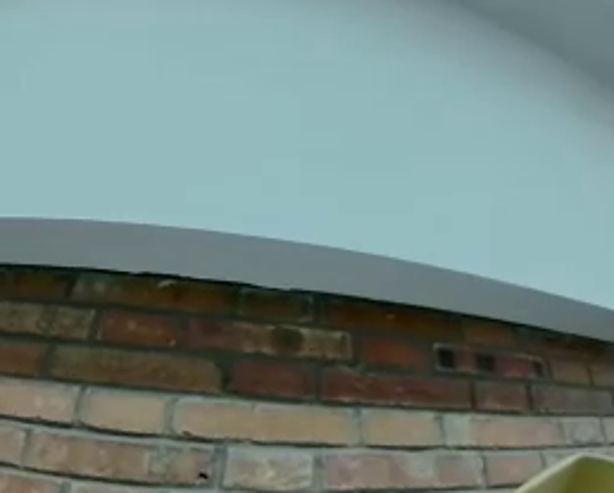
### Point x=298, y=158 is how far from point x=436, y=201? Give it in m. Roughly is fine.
0.19

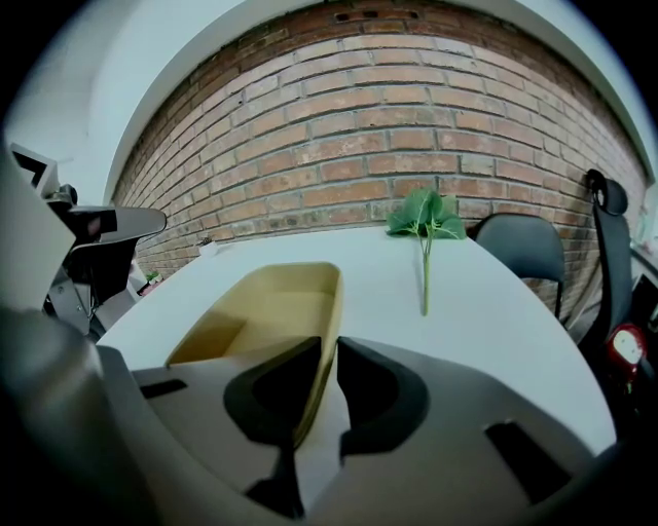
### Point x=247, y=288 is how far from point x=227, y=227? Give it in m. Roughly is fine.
0.47

